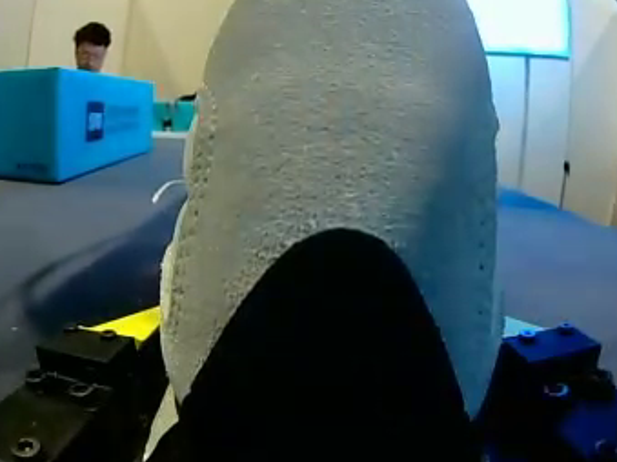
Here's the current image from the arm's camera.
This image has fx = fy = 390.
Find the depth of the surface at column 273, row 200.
Its depth is about 7.9 cm.

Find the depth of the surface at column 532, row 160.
Its depth is about 214.3 cm.

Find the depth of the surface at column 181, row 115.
Its depth is about 180.2 cm.

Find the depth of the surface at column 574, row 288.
Its depth is about 21.4 cm.

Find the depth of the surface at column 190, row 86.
Its depth is about 237.3 cm.

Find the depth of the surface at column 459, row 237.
Its depth is about 8.2 cm.

